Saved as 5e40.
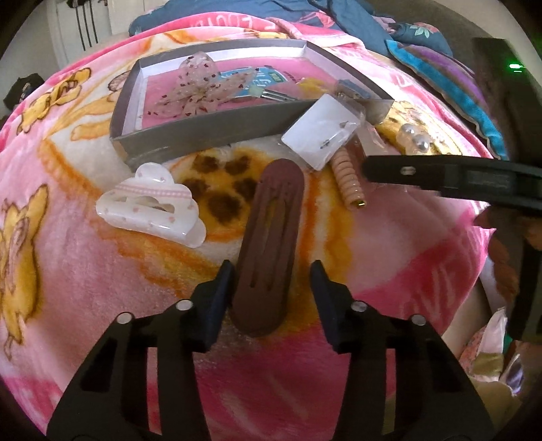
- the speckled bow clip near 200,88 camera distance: 17.0 centimetres
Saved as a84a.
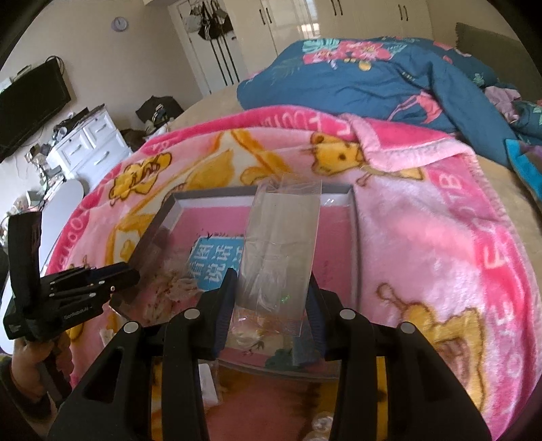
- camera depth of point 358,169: 31.0 centimetres
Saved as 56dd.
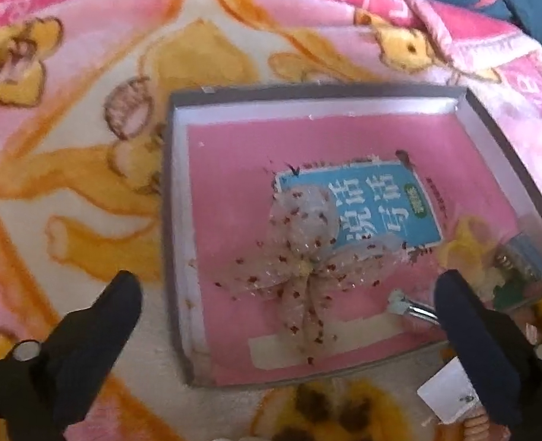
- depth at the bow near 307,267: 22.2 centimetres
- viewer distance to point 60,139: 28.4 centimetres
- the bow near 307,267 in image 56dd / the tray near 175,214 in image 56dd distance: 9.6 centimetres
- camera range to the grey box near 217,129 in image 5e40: 15.2 centimetres
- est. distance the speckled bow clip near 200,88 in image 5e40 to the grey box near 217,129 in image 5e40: 6.6 centimetres
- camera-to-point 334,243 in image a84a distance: 24.3 centimetres
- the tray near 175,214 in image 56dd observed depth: 24.5 centimetres
